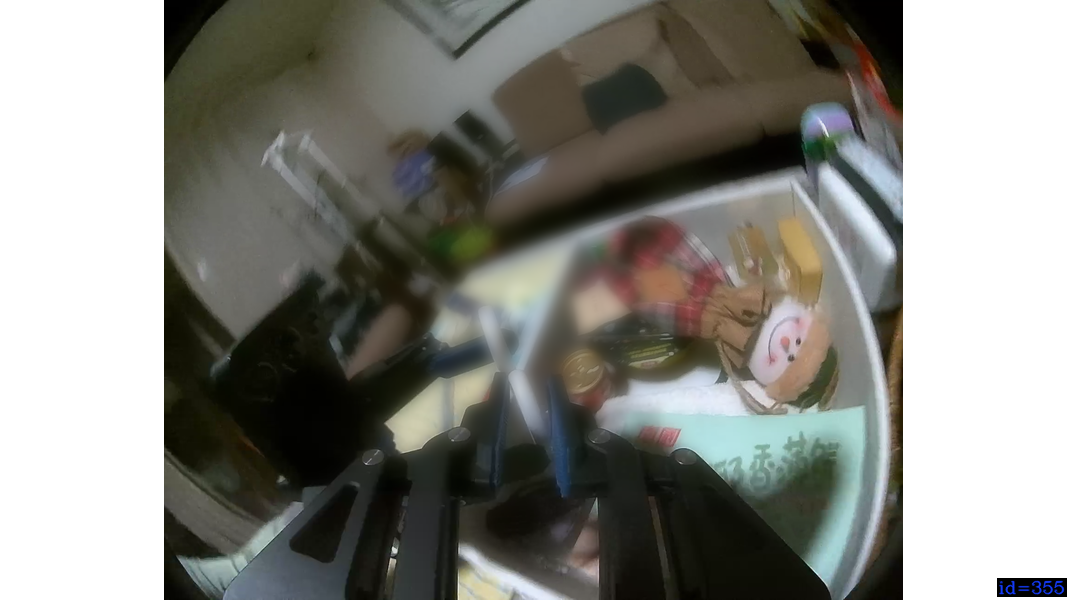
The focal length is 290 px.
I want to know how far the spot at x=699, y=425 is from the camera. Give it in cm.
16.3
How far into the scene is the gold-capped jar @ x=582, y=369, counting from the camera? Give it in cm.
28.2
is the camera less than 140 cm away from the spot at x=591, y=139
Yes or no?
Yes.
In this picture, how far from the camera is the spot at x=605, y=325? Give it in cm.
28.7
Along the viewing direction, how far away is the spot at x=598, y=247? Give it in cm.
36.5
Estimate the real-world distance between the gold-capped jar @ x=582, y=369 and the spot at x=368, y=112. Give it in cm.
254.2
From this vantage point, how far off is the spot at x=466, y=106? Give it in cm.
152.5
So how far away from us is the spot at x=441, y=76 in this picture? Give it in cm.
137.3
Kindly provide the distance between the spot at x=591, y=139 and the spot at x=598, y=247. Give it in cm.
104.8
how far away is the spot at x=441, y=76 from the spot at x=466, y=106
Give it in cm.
29.7
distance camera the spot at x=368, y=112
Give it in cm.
164.7
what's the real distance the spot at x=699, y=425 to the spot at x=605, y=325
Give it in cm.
14.7
